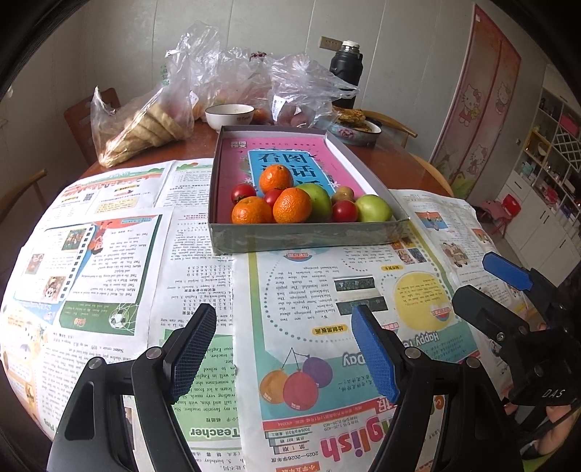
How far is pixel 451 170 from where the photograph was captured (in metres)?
1.53

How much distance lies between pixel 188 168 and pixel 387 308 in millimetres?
353

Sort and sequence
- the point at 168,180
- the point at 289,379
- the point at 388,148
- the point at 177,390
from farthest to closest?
the point at 388,148 → the point at 168,180 → the point at 289,379 → the point at 177,390

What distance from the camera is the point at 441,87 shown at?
963 mm

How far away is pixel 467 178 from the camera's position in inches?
63.34

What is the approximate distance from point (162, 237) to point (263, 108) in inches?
17.88

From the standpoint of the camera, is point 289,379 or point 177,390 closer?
point 177,390

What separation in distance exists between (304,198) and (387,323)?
14.2cm

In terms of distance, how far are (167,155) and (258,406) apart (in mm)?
432

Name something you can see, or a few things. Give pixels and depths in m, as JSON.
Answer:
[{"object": "shallow grey cardboard box", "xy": [308, 236], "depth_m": 0.222}, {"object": "white bowl", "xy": [229, 116], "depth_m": 0.400}, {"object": "black thermos", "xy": [346, 69], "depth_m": 0.495}, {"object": "brownish fruit", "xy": [342, 194], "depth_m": 0.279}]

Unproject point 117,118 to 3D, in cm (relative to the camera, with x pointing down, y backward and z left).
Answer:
(-24.6, -28.1, 32.2)

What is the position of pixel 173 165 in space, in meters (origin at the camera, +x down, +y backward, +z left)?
(-0.144, -0.338, 0.197)

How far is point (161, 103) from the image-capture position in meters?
0.33

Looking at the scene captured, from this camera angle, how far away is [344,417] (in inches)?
4.98

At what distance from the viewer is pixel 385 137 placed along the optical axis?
2.113 feet

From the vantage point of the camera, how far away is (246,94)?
0.48m

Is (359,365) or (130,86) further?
(130,86)

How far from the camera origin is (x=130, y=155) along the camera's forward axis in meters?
0.35
